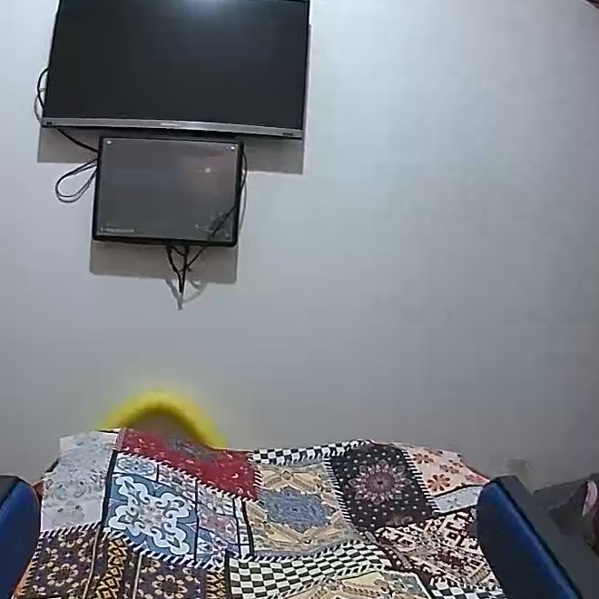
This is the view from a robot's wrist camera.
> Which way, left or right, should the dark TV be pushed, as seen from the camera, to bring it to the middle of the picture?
Right
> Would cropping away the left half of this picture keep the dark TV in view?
No
